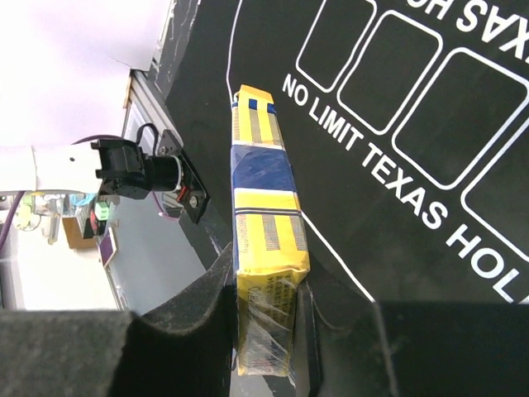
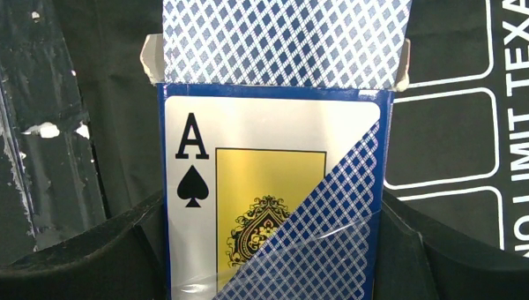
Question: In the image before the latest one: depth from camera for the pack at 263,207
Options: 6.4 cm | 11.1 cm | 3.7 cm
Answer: 11.1 cm

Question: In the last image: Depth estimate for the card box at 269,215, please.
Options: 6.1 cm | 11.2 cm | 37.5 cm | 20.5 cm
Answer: 11.2 cm

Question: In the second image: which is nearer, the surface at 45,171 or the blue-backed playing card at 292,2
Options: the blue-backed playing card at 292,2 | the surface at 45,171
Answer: the blue-backed playing card at 292,2

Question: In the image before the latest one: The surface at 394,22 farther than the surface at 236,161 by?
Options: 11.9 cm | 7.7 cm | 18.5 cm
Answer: 18.5 cm

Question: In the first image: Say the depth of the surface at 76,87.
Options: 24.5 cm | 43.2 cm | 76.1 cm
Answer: 76.1 cm

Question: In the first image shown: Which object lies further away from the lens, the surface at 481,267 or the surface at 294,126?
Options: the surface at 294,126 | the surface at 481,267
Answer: the surface at 294,126

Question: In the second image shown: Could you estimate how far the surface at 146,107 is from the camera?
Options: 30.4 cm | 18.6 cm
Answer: 30.4 cm

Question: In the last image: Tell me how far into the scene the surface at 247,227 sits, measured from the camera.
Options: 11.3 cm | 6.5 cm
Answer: 11.3 cm

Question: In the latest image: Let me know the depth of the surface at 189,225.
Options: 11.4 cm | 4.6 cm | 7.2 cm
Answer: 11.4 cm

